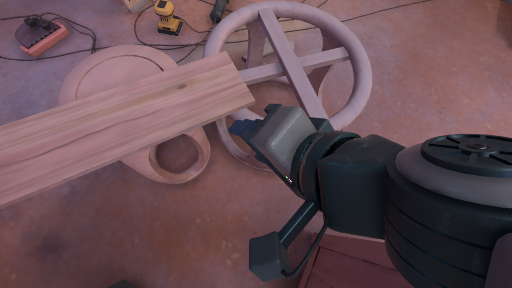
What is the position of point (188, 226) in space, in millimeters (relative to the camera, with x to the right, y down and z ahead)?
(-252, 308, 769)

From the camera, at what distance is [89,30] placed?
1.05 meters

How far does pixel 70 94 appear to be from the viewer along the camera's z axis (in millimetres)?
430

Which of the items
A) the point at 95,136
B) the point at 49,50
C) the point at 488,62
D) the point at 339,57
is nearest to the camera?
the point at 95,136

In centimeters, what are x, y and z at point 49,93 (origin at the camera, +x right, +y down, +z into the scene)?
(-91.4, -22.4, 91.2)

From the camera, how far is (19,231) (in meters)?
0.72

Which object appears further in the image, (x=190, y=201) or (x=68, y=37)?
(x=68, y=37)

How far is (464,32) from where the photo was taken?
1.28 meters

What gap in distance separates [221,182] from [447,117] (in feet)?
3.82

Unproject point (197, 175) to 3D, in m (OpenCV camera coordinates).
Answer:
(-0.233, 0.126, 0.821)

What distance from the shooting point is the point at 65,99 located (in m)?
0.42

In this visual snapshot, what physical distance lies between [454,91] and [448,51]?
0.29m

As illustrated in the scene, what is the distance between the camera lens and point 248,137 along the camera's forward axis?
0.19 metres

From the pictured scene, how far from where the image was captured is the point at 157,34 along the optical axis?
1.08 m

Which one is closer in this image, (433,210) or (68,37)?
(433,210)

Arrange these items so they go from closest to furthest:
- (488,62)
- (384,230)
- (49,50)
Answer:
(384,230)
(49,50)
(488,62)

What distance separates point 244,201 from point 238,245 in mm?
158

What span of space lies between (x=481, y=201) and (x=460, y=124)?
135.0cm

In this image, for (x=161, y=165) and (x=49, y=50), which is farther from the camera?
(x=49, y=50)

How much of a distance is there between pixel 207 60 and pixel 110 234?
2.339ft

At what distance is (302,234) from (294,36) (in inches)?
40.01

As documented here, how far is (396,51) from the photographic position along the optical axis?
1.18 meters

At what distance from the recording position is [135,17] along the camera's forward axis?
3.629ft
